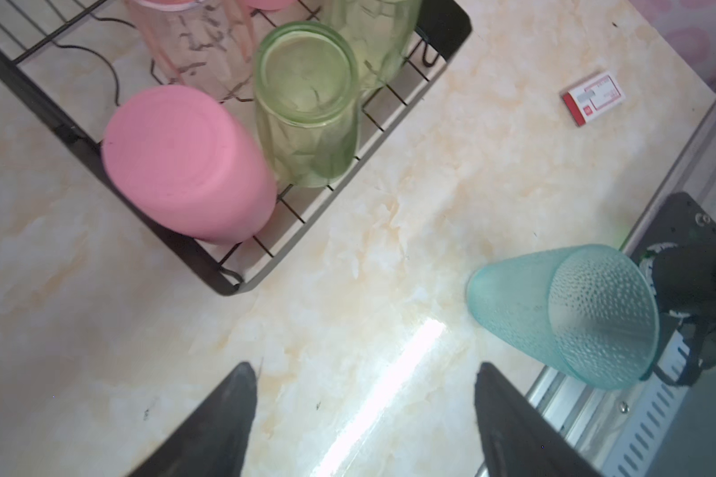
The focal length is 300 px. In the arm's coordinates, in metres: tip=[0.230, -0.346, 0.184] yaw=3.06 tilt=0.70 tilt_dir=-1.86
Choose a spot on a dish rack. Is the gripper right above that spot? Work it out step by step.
Dish rack: pixel (36, 13)
Where the gripper would land: (325, 317)
Gap right in the picture ≈ -0.255 m
Gap up in the picture ≈ 0.242 m
Picture right, in the arm's axes = (cos(yaw), sin(yaw)) = (cos(3.06), sin(3.06)) = (-0.997, 0.082)
Picture up, in the arm's axes = (-sin(yaw), cos(yaw)) = (-0.082, -0.997)
Move = gap right * picture right + gap up * picture up = -0.255 * (-0.997, 0.082) + 0.242 * (-0.082, -0.997) = (0.234, -0.262) m
New position = tip + move = (0.230, -0.346) + (0.234, -0.262) = (0.464, -0.608) m
Length of the move = sqrt(0.234^2 + (-0.262)^2) = 0.351 m
Lined up (within 0.02 m)? 0.351 >= 0.02, so no
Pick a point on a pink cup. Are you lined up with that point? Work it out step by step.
Pink cup: pixel (185, 163)
Where the gripper would land: (325, 317)
Gap right in the picture ≈ -0.076 m
Gap up in the picture ≈ 0.080 m
Picture right, in the arm's axes = (cos(yaw), sin(yaw)) = (cos(3.06), sin(3.06)) = (-0.997, 0.082)
Picture up, in the arm's axes = (-sin(yaw), cos(yaw)) = (-0.082, -0.997)
Move = gap right * picture right + gap up * picture up = -0.076 * (-0.997, 0.082) + 0.080 * (-0.082, -0.997) = (0.069, -0.086) m
New position = tip + move = (0.230, -0.346) + (0.069, -0.086) = (0.299, -0.432) m
Length of the move = sqrt(0.069^2 + (-0.086)^2) = 0.110 m
Lined up (within 0.02 m)? 0.110 >= 0.02, so no
